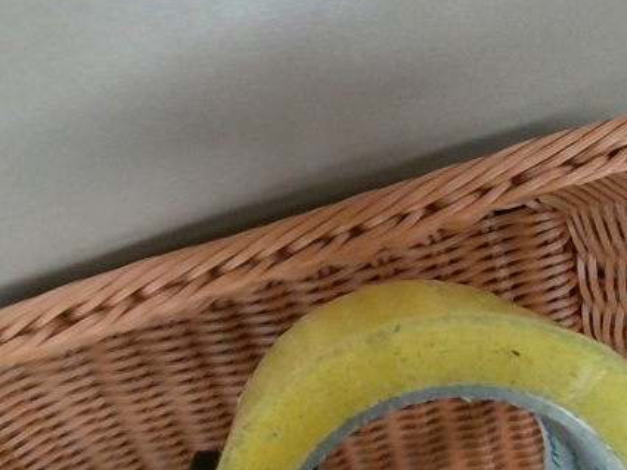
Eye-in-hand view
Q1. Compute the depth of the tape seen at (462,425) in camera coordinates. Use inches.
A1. It's 9.7 inches away.

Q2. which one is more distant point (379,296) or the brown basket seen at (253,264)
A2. The brown basket seen at (253,264) is further away.

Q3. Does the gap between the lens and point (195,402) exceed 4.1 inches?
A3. Yes

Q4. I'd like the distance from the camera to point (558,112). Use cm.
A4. 21.3 centimeters, roughly.

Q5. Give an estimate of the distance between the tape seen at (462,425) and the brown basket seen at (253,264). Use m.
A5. They're about 0.141 meters apart.

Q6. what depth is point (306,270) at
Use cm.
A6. Maybe 16.3 centimeters.

